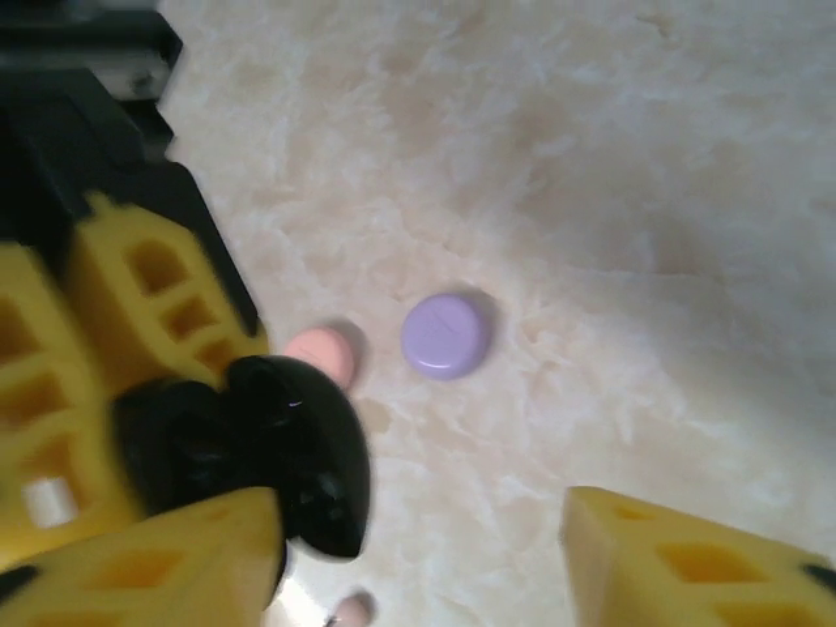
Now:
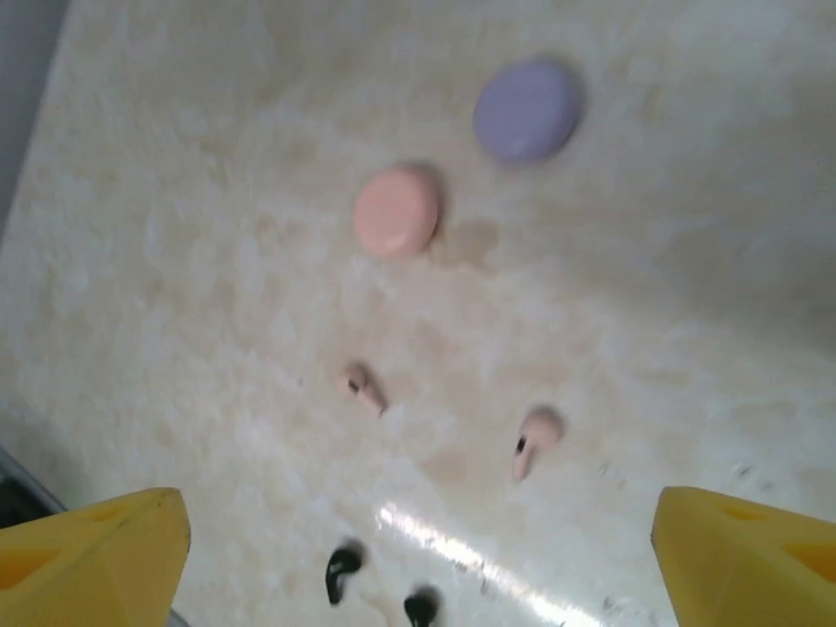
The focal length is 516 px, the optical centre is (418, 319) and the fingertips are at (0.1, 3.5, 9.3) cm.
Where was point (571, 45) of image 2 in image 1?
[504, 293]
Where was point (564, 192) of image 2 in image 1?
[452, 416]
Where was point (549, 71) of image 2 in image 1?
[470, 314]
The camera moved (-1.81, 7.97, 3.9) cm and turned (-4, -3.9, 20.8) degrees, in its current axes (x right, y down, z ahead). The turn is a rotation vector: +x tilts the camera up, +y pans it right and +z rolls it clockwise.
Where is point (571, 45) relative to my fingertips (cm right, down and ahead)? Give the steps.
In image 1: (504, 293)
Lens distortion: small
Corrected for the turn = (504, 293) rotated by (4, 3.9, -20.8) degrees = (519, 221)
Parallax in y = 221 − 45 = 176 px
Pixels from centre = 221 − 319 = -98 px
Depth = (focal length × move down − pixels from centre × move ahead) ÷ parallax = (516 × 7.97 − (-98) × 3.9) ÷ 176 = (4112.52 − (-382.2)) ÷ 176 = 4494.72 ÷ 176 = 25.5 cm
Right of the camera ≈ 7.7 cm
Down from the camera ≈ -13.7 cm
From the fingertips = (right, down, depth) − fingertips = (7.7, -13.7, 25.5) − (0.1, 3.5, 9.3) = (7.6, -17.2, 16.2) cm
Is that point where the fingertips would close? no
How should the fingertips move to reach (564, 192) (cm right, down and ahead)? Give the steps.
In image 1: (452, 416)
Lens distortion: small
Corrected for the turn = (452, 416) rotated by (4, 3.9, -20.8) degrees = (512, 356)
Parallax in y = 356 − 192 = 164 px
Pixels from centre = 356 − 319 = 37 px
Depth = (focal length × move down − pixels from centre × move ahead) ÷ parallax = (516 × 7.97 − 37 × 3.9) ÷ 164 = (4112.52 − 144.3) ÷ 164 = 3968.22 ÷ 164 = 24.2 cm
Right of the camera = (x − centre x) × depth ÷ focal length = (564 − 418) × 24.2 ÷ 516 = 6.8 cm
Down from the camera = (y − centre y) × depth ÷ focal length = (192 − 319) × 24.2 ÷ 516 = -6.0 cm
From the fingertips = (right, down, depth) − fingertips = (6.8, -6.0, 24.2) − (0.1, 3.5, 9.3) = (6.7, -9.5, 14.9) cm
Is that point where the fingertips would close? no
